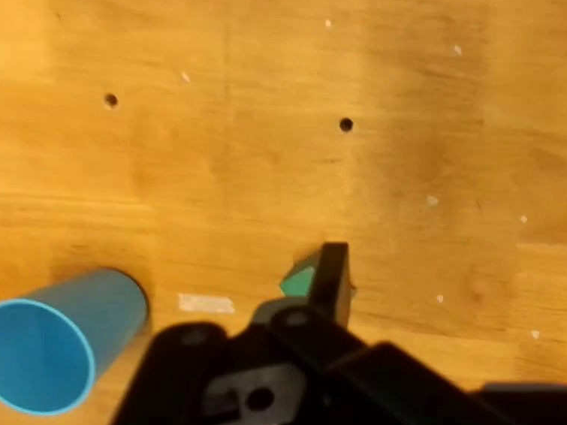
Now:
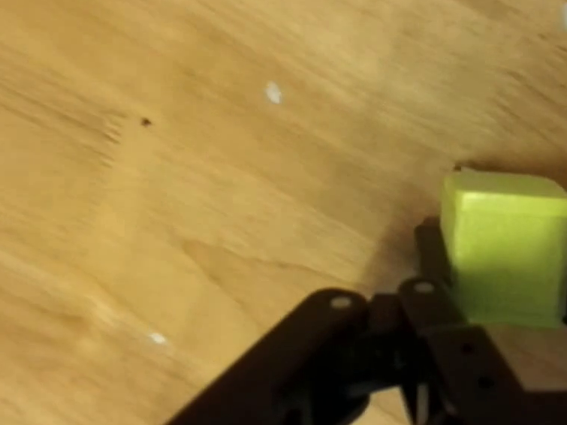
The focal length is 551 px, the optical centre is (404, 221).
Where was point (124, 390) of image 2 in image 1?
out of view
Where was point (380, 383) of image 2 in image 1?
on the gripper
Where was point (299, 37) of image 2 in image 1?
hidden
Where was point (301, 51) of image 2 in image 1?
hidden
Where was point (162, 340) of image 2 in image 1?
out of view
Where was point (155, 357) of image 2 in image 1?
out of view
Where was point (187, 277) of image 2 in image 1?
out of view
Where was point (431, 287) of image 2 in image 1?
on the gripper
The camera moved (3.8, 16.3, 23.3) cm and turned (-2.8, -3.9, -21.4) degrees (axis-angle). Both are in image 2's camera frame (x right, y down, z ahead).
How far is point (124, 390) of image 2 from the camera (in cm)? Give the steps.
Same point in image 1: out of view, so can't triangulate
Estimated depth ≈ 22.1 cm
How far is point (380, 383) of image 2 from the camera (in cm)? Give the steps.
Same point in image 1: it moves with the camera, so can't triangulate
Estimated depth ≈ 12.1 cm
